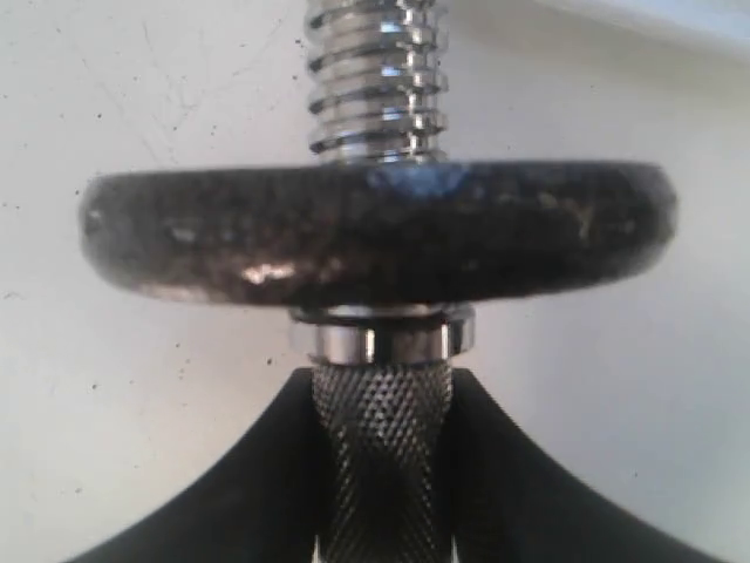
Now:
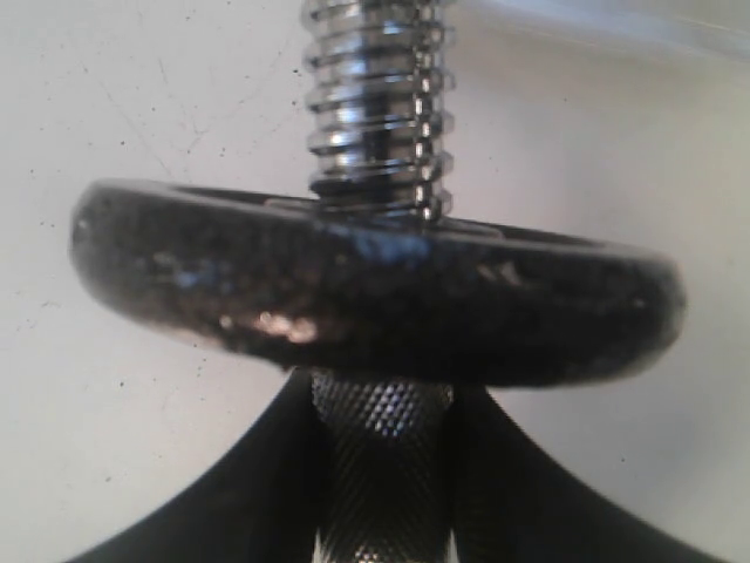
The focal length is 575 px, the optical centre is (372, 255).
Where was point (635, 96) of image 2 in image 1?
[666, 84]
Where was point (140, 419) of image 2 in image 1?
[114, 425]
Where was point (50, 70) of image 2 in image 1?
[19, 30]
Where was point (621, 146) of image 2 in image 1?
[650, 137]
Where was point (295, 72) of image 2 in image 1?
[297, 42]
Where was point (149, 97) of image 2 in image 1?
[131, 65]
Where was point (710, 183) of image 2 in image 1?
[742, 181]
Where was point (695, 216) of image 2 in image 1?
[724, 216]
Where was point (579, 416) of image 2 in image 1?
[593, 429]
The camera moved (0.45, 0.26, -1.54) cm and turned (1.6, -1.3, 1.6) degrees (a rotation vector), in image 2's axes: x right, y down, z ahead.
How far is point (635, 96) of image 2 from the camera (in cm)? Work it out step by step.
Same point in image 1: (666, 84)
Lens distortion: small
Corrected for the turn = (666, 84) rotated by (-1.6, 1.3, -1.6) degrees = (675, 91)
Parallax in x = 675 - 635 = 40 px
Pixels from centre = 675 - 372 = 303 px
Depth = (focal length * move right - pixels from centre * move ahead) / parallax = (575 * 0.45 - 303 * (-1.54)) / 40 = (258.75 - (-466.62)) / 40 = 725.37 / 40 = 18.1 cm
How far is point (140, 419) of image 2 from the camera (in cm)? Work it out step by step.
Same point in image 1: (114, 425)
Lens distortion: small
Corrected for the turn = (114, 425) rotated by (-1.6, 1.3, -1.6) degrees = (132, 448)
Parallax in y = 448 - 419 = 29 px
Pixels from centre = 448 - 255 = 193 px
Depth = (focal length * move down - pixels from centre * move ahead) / parallax = (575 * 0.26 - 193 * (-1.54)) / 29 = (149.5 - (-297.22)) / 29 = 446.72 / 29 = 15.4 cm
